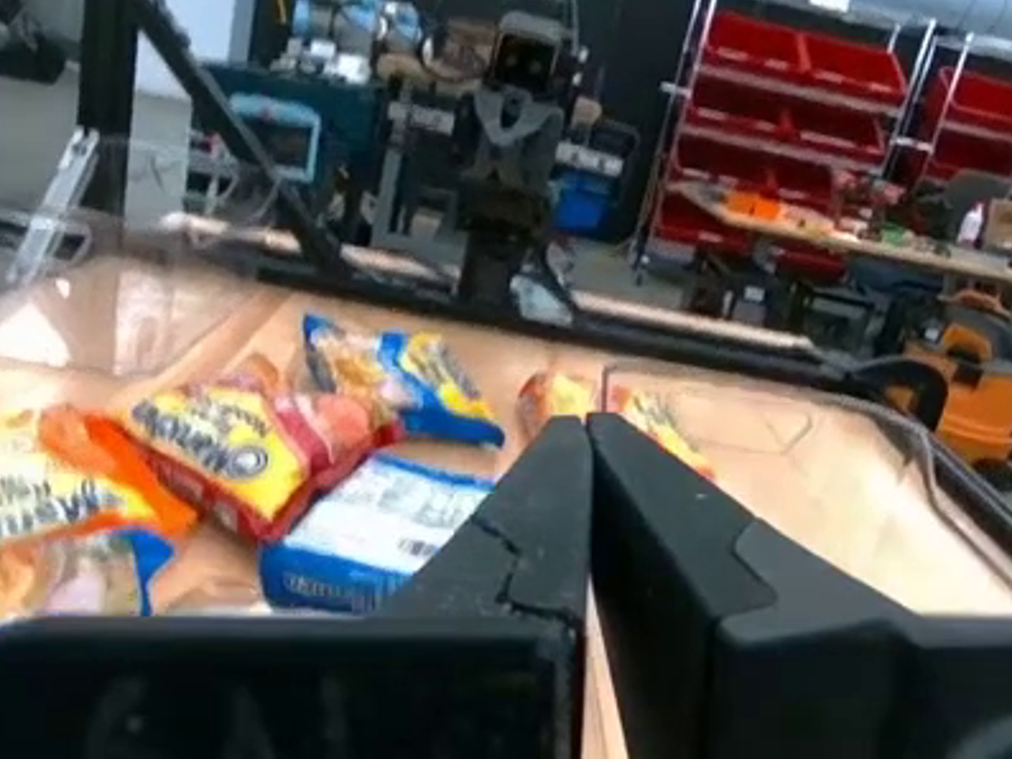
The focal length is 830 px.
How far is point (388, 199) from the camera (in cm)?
291.2
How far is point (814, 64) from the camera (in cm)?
449.2
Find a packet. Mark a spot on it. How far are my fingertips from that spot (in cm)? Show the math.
Where the fingertips would meet: at (578, 444), depth ≈ 10.9 cm
Packet: at (396, 368), depth ≈ 55.1 cm
Ahead = object depth − fingertip depth = 55.1 − 10.9 = 44.2 cm
Right of the fingertips ≈ -7.8 cm
Down from the fingertips ≈ 2.4 cm
Straight-line distance = √(ahead² + right² + down²) = √(44.2² + (-7.8)² + 2.4²) = 44.9 cm
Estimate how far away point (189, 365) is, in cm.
56.2
